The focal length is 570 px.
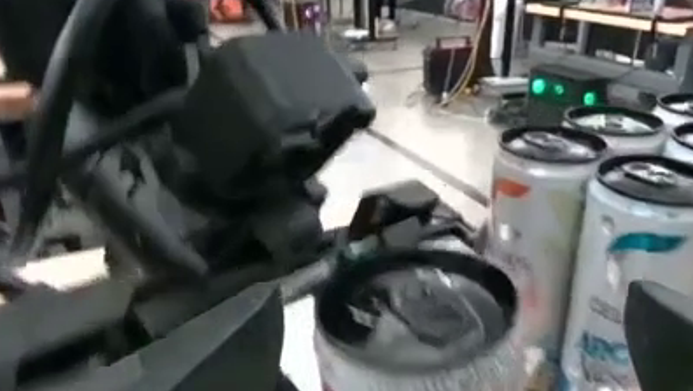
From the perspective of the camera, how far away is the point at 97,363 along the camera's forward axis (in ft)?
0.47

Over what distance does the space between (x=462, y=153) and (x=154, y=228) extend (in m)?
3.27

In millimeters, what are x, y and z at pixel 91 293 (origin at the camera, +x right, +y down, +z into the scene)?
(-62, 24, 144)

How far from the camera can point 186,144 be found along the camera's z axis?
0.18 m

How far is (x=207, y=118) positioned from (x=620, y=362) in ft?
0.66

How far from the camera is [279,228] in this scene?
7.49 inches

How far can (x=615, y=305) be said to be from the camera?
9.13 inches

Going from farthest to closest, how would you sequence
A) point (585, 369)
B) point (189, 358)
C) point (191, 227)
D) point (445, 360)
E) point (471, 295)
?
point (585, 369), point (191, 227), point (471, 295), point (445, 360), point (189, 358)

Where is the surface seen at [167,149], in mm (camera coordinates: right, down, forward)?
(-56, -14, 185)

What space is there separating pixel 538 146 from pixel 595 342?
9.9 cm

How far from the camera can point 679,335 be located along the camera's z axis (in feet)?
0.27

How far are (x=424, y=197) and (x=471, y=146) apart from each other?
131.23 inches

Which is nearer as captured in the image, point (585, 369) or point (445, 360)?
point (445, 360)

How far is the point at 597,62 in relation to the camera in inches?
137.57

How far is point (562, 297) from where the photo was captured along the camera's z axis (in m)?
0.28

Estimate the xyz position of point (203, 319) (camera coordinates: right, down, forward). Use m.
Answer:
(-0.022, 0.019, 0.089)

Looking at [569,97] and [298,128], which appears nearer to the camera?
[298,128]

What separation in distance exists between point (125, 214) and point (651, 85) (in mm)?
3388

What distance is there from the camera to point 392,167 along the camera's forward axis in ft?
10.46

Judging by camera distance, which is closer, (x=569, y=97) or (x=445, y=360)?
(x=445, y=360)

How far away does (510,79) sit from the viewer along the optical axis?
391.5cm

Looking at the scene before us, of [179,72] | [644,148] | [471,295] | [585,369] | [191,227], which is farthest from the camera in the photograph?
[644,148]

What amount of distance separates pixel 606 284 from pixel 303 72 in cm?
15.7
